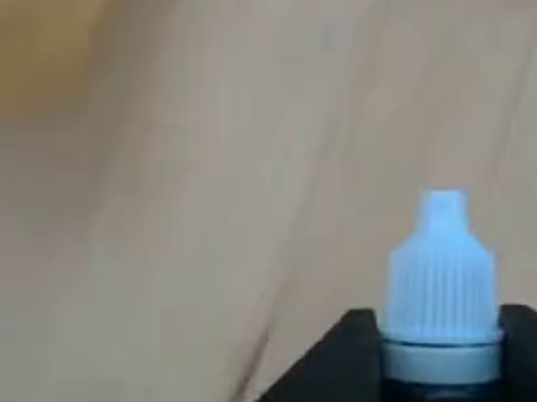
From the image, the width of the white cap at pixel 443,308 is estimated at 14mm.
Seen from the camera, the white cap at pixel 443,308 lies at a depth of 94mm.
